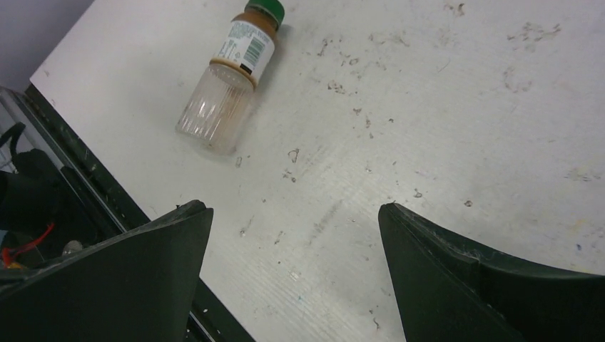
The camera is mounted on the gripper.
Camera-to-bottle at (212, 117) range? The camera is 30.7 centimetres from the bottle at (212, 117).
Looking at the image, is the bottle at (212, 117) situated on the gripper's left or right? Left for the bottle at (212, 117).
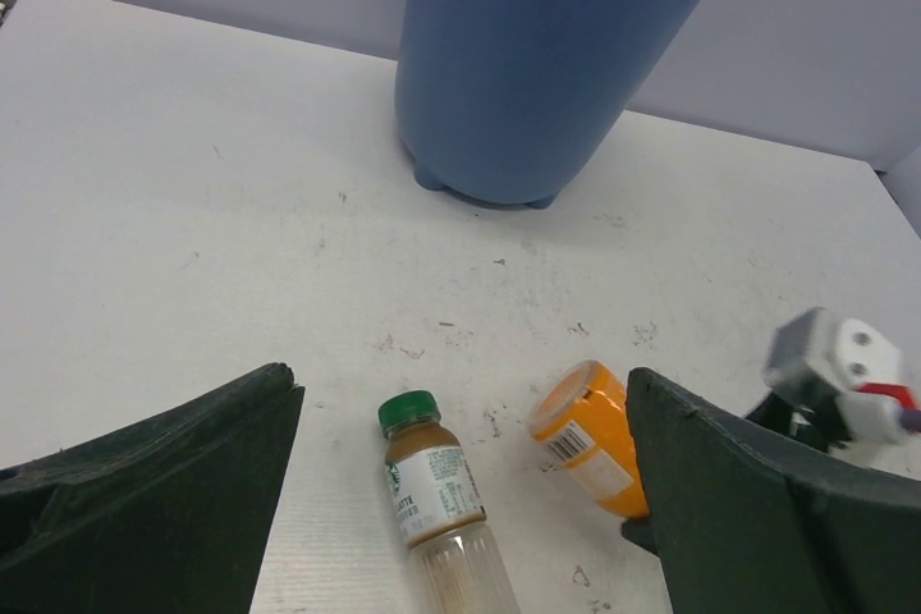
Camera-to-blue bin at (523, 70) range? The camera is 39.9 centimetres from the blue bin at (523, 70).
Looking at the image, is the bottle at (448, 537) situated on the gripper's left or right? Left for the bottle at (448, 537).
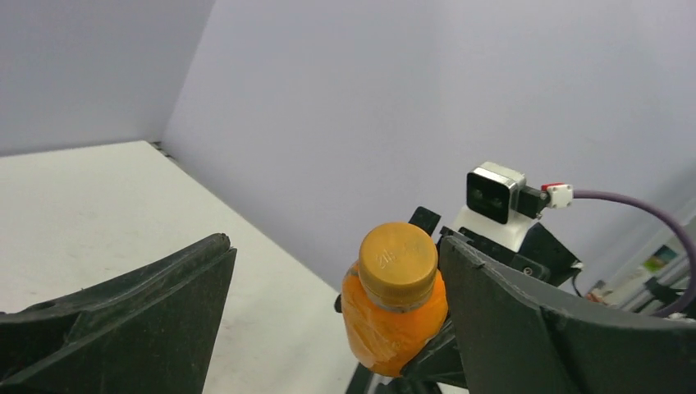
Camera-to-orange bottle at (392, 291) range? The camera is 16.7 centimetres from the orange bottle at (392, 291).
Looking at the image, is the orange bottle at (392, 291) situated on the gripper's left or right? Right for the orange bottle at (392, 291).
